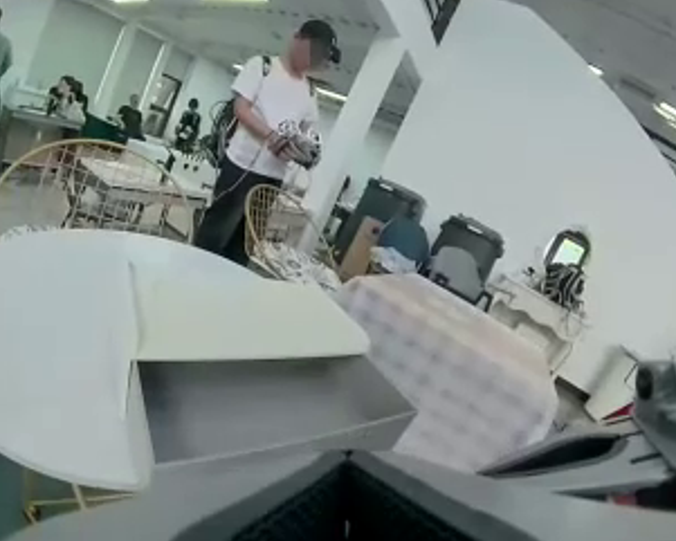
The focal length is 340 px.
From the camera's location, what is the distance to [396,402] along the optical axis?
1.053 feet

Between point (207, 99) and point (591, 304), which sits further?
point (207, 99)

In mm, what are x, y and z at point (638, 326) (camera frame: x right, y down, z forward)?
(3080, 537, 2751)

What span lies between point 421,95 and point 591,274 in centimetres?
265.5

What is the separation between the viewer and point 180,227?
220.4cm

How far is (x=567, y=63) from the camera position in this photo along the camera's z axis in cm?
292.3

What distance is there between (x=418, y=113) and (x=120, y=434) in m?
3.993

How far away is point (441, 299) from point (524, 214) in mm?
2627

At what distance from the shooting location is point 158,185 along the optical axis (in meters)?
1.758

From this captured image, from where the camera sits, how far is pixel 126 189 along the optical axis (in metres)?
1.548

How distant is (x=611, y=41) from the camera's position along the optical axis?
4.694 metres

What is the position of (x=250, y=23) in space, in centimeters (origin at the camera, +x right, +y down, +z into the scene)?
(-128.9, -364.1, 434.7)

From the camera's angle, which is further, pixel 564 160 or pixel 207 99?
pixel 207 99

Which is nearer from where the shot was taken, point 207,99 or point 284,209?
point 284,209

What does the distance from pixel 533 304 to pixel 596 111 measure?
217.5cm

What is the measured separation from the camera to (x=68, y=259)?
400mm

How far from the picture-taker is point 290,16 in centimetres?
376.0

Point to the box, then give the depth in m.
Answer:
[236,333], 0.288 m
